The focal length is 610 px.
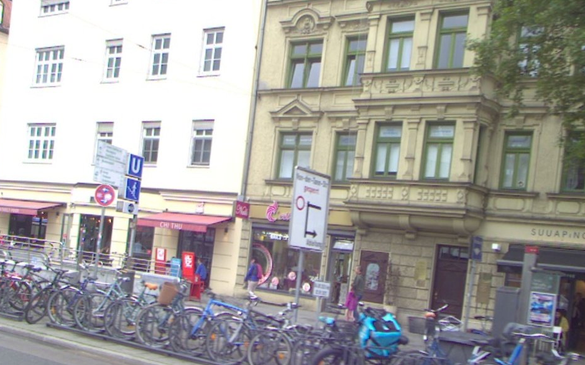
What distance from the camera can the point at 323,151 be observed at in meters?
22.7

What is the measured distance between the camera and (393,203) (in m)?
19.8

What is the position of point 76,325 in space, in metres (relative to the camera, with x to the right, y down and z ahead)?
(-3.79, 2.39, 10.37)

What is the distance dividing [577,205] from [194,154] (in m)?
14.5

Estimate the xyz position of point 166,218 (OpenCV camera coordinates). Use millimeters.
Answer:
(-4952, 1377, 23870)

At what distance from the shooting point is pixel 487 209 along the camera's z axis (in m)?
19.5

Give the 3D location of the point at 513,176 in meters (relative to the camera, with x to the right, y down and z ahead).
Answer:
(6.99, -0.14, 20.05)

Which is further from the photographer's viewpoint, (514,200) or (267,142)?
(267,142)

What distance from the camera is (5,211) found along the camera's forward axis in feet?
93.4

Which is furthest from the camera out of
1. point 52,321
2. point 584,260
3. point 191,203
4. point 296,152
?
point 191,203

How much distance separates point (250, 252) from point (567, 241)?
11.0m

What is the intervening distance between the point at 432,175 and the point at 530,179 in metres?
2.86

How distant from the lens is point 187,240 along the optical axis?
25.3m

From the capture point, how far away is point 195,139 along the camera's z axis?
1017 inches

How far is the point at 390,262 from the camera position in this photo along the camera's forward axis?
20513 mm

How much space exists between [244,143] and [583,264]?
506 inches

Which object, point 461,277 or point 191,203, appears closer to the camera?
point 461,277

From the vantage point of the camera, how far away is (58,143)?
29787 mm

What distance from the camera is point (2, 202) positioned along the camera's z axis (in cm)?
3000

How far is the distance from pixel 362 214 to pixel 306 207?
7.91 metres

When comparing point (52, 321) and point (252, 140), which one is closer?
point (52, 321)

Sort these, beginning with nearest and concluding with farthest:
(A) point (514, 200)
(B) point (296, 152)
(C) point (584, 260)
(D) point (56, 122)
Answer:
(C) point (584, 260), (A) point (514, 200), (B) point (296, 152), (D) point (56, 122)

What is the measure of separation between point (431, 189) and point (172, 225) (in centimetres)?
986
